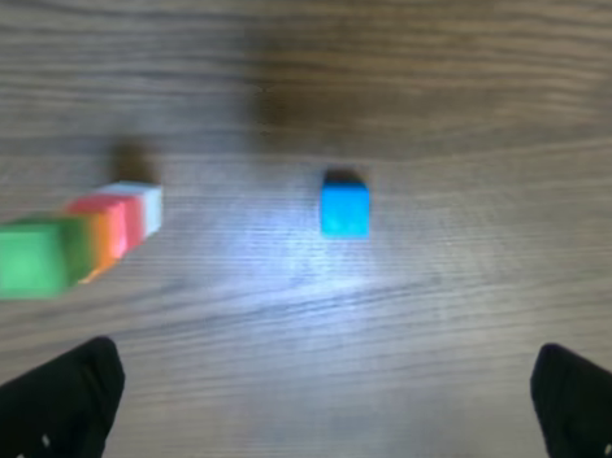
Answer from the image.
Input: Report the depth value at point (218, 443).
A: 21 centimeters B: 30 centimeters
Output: B: 30 centimeters
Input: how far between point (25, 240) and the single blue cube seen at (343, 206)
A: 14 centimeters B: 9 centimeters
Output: A: 14 centimeters
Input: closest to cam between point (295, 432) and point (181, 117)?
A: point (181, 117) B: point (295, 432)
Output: A: point (181, 117)
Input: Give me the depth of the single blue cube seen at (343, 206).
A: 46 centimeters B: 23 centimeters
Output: B: 23 centimeters
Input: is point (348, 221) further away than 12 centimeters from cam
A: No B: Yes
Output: B: Yes
